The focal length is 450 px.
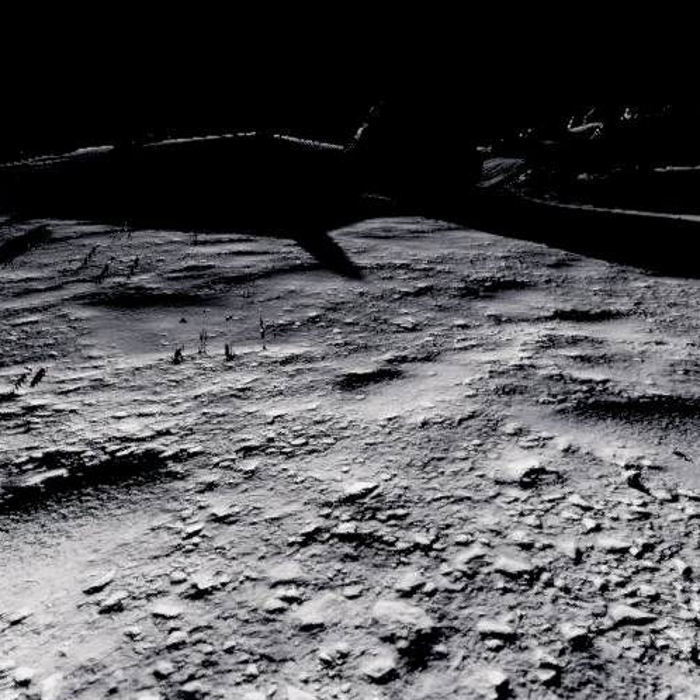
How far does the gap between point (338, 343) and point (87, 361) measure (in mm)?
1684

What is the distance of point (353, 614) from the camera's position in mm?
948

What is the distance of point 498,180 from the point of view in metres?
58.6

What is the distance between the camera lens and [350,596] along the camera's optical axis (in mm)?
993

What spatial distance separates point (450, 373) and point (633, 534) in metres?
1.31

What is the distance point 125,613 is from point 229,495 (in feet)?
1.46

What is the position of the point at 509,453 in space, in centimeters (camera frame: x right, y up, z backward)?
(57, -37, -159)

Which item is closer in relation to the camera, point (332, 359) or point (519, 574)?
point (519, 574)

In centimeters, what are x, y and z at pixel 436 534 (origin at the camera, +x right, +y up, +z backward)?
(23, -49, -118)

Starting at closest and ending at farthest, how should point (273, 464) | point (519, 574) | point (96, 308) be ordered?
point (519, 574) < point (273, 464) < point (96, 308)

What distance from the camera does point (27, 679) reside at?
834 mm

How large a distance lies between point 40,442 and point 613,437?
2269 mm

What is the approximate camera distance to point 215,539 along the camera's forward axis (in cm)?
118

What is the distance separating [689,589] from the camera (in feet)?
3.30

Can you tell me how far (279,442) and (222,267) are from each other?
158 inches

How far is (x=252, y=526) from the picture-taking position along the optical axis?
1221 mm

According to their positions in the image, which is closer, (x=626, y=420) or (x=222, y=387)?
(x=626, y=420)

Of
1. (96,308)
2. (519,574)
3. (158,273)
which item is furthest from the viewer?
(158,273)

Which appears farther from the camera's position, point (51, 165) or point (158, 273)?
point (51, 165)

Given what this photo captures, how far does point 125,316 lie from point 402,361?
257 centimetres

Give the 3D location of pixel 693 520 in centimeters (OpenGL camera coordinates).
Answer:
(98, -49, -124)

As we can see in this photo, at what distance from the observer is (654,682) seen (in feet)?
2.64

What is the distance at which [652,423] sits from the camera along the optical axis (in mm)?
1825
